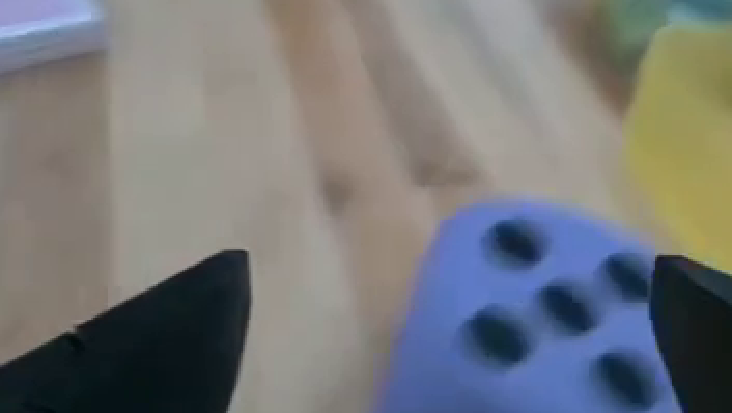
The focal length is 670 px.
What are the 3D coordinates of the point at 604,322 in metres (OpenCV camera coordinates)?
(0.062, 0.030, 0.176)

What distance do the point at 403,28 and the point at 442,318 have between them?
10.47 inches

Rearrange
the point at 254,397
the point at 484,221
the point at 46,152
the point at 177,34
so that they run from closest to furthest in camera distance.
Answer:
the point at 484,221
the point at 254,397
the point at 46,152
the point at 177,34

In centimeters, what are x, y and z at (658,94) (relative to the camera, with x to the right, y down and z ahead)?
(13.6, -5.2, 30.7)

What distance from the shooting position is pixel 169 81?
33.8 cm

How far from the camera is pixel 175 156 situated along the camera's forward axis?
0.999 ft

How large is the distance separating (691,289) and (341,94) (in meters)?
0.27

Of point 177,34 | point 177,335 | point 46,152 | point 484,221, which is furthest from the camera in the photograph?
point 177,34

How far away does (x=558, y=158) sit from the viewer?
1.115 ft

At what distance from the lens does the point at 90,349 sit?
7.3 centimetres

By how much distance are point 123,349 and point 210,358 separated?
0.063 feet

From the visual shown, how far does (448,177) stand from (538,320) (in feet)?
0.50

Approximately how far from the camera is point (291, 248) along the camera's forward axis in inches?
10.99

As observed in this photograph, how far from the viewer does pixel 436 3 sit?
16.80 inches

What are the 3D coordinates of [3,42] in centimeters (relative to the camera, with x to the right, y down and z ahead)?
(-16.9, -7.6, 31.5)

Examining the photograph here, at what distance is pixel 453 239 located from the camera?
0.19m

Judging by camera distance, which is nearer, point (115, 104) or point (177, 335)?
point (177, 335)

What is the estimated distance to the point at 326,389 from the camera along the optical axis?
241 millimetres

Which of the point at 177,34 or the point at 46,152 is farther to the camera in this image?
the point at 177,34

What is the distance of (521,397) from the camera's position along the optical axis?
0.523 feet

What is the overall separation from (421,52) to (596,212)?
13.8 centimetres

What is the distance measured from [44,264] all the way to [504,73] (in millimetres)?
257

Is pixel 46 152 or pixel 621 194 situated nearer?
pixel 46 152
